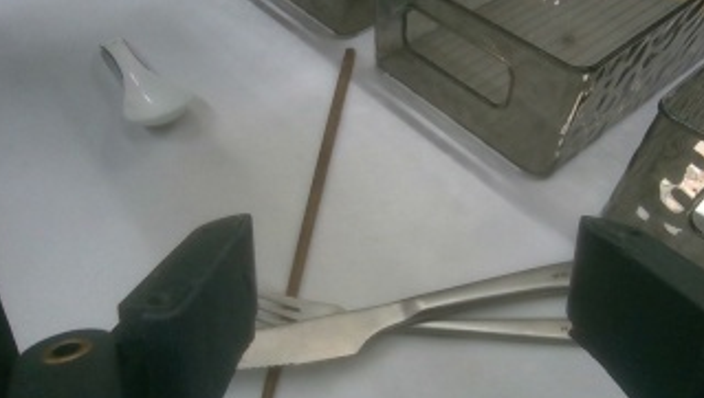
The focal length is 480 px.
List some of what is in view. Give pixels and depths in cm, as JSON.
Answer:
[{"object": "steel knife", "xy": [344, 337], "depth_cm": 20.3}]

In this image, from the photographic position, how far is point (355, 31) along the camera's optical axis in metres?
0.369

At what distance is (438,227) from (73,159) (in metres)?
0.227

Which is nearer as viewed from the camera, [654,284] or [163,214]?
[654,284]

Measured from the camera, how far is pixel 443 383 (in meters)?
0.203

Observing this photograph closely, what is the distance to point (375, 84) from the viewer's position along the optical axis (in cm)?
33.1

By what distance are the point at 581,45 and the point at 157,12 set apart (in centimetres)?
33.6

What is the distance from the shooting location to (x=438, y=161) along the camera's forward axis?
0.931 ft

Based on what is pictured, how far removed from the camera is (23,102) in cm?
33.8

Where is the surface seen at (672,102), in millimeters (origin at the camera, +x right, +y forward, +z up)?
(138, 202, 42)

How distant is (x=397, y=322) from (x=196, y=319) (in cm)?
14.9

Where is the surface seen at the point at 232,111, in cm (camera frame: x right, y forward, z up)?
(-7.9, 32.2, 5.8)

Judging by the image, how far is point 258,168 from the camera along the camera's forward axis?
28.8 cm

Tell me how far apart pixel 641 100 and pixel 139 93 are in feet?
1.056

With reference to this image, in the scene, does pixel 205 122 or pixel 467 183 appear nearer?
pixel 467 183

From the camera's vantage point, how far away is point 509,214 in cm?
25.7

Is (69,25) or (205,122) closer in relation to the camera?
(205,122)

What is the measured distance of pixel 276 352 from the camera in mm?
198
